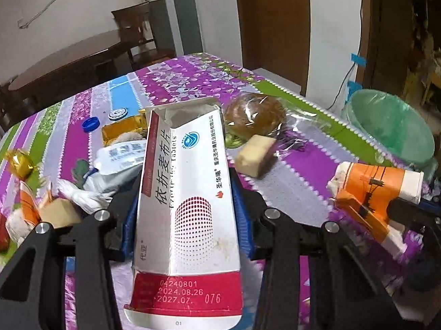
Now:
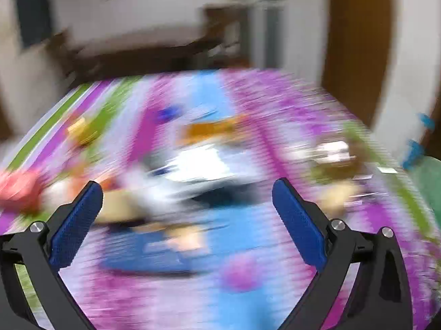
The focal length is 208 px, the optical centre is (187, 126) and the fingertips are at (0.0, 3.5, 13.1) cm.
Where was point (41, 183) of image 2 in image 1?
[3, 217]
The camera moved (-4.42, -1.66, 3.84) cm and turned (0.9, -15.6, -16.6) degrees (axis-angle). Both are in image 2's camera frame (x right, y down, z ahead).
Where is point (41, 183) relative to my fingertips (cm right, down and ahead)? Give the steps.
Same point in image 1: (3, 217)
Lens distortion: too large to triangulate
Estimated depth ≈ 24.7 cm
Right of the camera ≈ -22.0 cm
Down from the camera ≈ 8.5 cm
From the fingertips = (right, down, depth) - fingertips = (-22.0, 8.5, 24.7) - (0.0, 3.5, 13.1) = (-22.0, 5.0, 11.6) cm
Between the fingers? no
